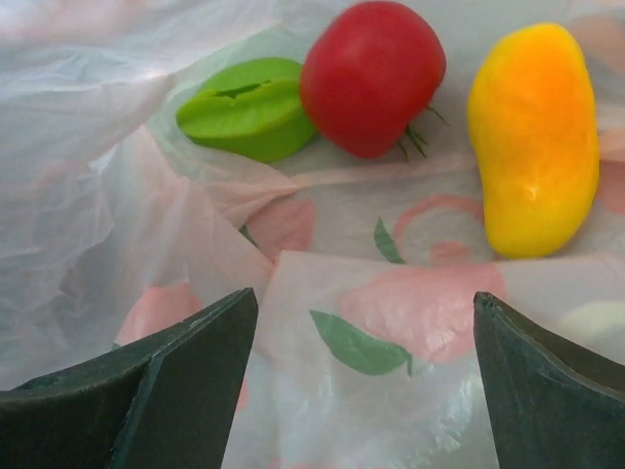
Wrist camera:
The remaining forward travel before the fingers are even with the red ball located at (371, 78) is 5.4 in.
